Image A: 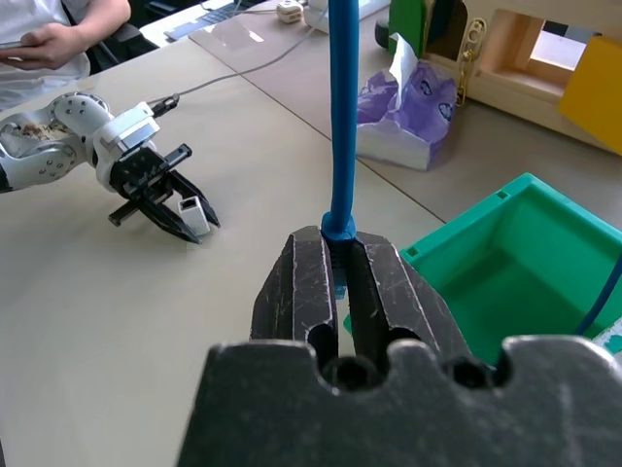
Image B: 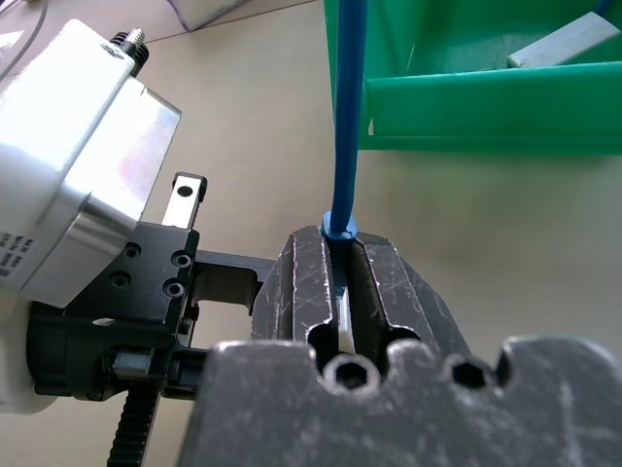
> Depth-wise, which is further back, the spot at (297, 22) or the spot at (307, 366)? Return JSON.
{"result": "spot at (297, 22)"}
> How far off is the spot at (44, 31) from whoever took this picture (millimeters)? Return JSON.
{"result_mm": 441}
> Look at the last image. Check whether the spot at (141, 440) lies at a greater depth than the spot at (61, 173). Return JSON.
{"result": true}
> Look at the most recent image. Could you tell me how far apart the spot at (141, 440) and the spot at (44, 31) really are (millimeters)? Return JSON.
{"result_mm": 506}
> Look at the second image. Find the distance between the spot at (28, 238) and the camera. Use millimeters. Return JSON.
{"result_mm": 69}
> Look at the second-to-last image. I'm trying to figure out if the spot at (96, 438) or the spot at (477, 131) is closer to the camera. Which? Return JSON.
{"result": "spot at (96, 438)"}
